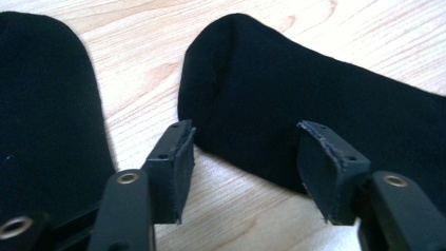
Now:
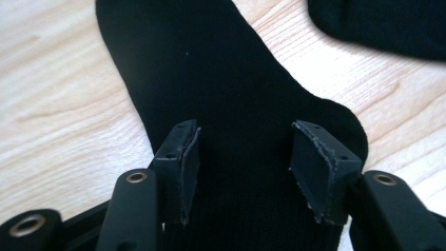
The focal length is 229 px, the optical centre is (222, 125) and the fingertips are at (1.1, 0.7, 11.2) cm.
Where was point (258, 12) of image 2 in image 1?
[125, 100]
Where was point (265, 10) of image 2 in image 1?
[133, 98]
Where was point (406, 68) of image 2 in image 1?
[269, 198]
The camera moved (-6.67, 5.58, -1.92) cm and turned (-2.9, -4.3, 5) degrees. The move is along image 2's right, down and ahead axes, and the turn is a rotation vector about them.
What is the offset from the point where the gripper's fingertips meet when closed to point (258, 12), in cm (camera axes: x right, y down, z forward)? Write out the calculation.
Same point in image 1: (125, 100)
Lens distortion: small
Corrected for the turn = (125, 100) rotated by (2.9, 4.3, -5) degrees = (142, 97)
Parallax in x = 142 - 258 = -116 px
Pixels from centre = 142 - 222 = -80 px
Depth = (focal length * move right - pixels from centre * move ahead) / parallax = (229 * (-6.67) - (-80) * (-1.92)) / (-116) = (-1527.43 - 153.6) / (-116) = -1681.03 / (-116) = 14.5 cm
Right of the camera = (x - centre x) * depth / focal length = (258 - 222) * 14.5 / 229 = 2.3 cm
Down from the camera = (y - centre y) * depth / focal length = (12 - 125) * 14.5 / 229 = -7.2 cm
Offset = (right, down, depth) - fingertips = (2.3, -7.2, 14.5) - (1.1, 0.7, 11.2) = (1.2, -7.9, 3.3) cm
Is that point where the fingertips would close? no
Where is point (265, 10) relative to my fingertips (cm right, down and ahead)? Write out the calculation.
Same point in image 1: (133, 98)
Lens distortion: small
Corrected for the turn = (133, 98) rotated by (2.9, 4.3, -5) degrees = (149, 94)
Parallax in x = 149 - 265 = -116 px
Pixels from centre = 149 - 222 = -73 px
Depth = (focal length * move right - pixels from centre * move ahead) / parallax = (229 * (-6.67) - (-73) * (-1.92)) / (-116) = (-1527.43 - 140.16) / (-116) = -1667.59 / (-116) = 14.4 cm
Right of the camera = (x - centre x) * depth / focal length = (265 - 222) * 14.4 / 229 = 2.7 cm
Down from the camera = (y - centre y) * depth / focal length = (10 - 125) * 14.4 / 229 = -7.2 cm
Offset = (right, down, depth) - fingertips = (2.7, -7.2, 14.4) - (1.1, 0.7, 11.2) = (1.6, -7.9, 3.2) cm
Is that point where the fingertips would close? no
